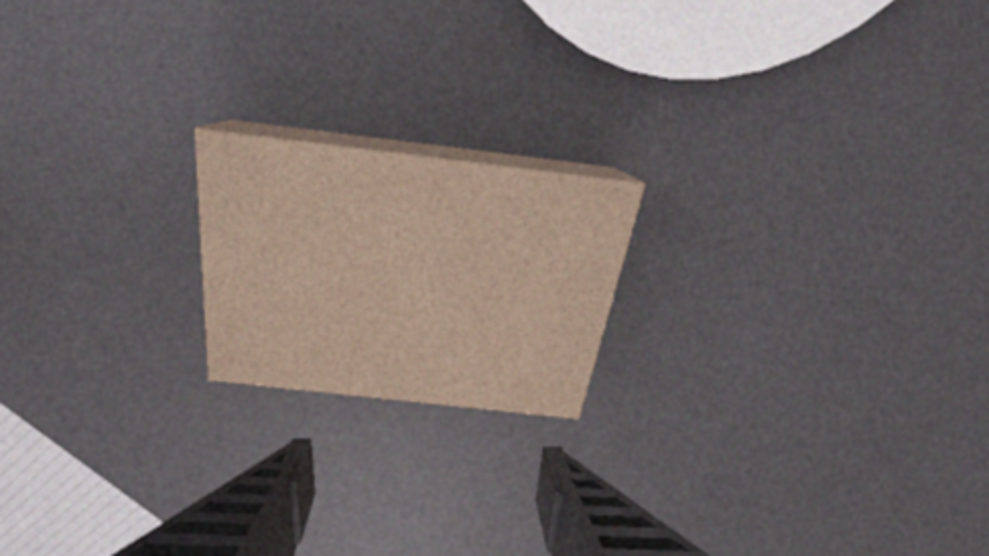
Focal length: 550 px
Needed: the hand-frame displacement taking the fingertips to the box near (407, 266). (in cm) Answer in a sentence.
To touch the box, the robot must shift its gripper 1.1cm left, 2.1cm up and 12.0cm forward.

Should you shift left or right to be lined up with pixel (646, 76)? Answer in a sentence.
Horizontally, pixel (646, 76) is offset from the gripper to the right.

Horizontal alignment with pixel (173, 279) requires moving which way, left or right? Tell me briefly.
Relative to the gripper, pixel (173, 279) is on the left.

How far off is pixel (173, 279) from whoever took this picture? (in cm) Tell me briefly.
In camera coordinates, pixel (173, 279) has a depth of 31.1cm.

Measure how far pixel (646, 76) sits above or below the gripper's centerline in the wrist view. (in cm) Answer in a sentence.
To bring the jaws onto pixel (646, 76) vertically in the wrist view, the gripper should travel 10.2cm up.

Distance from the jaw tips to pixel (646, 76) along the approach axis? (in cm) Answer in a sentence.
The fingertips would draw even with pixel (646, 76) after a forward move of 17.0cm.

